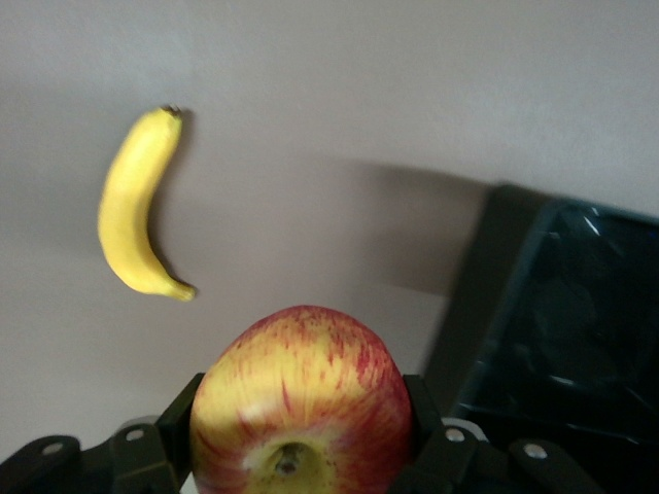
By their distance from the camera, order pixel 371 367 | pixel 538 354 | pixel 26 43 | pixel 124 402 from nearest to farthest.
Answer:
pixel 371 367
pixel 26 43
pixel 538 354
pixel 124 402

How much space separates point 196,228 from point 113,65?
16.5cm

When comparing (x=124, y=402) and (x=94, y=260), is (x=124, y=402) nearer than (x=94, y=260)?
No

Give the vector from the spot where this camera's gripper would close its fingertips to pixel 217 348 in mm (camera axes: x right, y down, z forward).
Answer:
(-121, 48, 289)

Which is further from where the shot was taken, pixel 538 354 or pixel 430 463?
pixel 538 354

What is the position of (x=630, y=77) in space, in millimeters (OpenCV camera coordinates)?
(273, -159, 363)

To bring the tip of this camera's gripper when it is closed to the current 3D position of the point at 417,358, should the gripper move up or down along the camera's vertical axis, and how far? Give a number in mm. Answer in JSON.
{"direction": "down", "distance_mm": 61}

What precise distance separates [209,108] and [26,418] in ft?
1.445

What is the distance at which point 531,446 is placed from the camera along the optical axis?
0.339ft

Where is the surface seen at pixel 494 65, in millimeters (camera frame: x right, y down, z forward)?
(147, -169, 360)

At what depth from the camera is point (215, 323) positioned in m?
0.443

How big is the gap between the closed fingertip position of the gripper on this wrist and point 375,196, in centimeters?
26.6

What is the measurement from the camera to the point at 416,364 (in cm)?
46.0

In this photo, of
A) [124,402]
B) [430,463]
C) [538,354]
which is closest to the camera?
[430,463]

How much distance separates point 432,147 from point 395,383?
0.305 meters

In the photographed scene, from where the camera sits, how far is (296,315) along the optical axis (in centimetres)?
13.1

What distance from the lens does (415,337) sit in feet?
1.472

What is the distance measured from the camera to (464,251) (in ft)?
1.365

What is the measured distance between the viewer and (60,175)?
0.391 m

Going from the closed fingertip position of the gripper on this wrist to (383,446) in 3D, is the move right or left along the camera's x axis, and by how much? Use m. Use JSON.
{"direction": "right", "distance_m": 0.025}

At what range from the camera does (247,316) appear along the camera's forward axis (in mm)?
441

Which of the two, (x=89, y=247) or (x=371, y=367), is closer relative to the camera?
(x=371, y=367)

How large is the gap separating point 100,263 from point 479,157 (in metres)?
0.404

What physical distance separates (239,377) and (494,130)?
354mm

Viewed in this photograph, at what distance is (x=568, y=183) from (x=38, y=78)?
514 mm

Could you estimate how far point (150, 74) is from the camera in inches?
14.25

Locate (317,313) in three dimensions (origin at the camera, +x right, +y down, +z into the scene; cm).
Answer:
(-0.5, 2.1, 13.4)
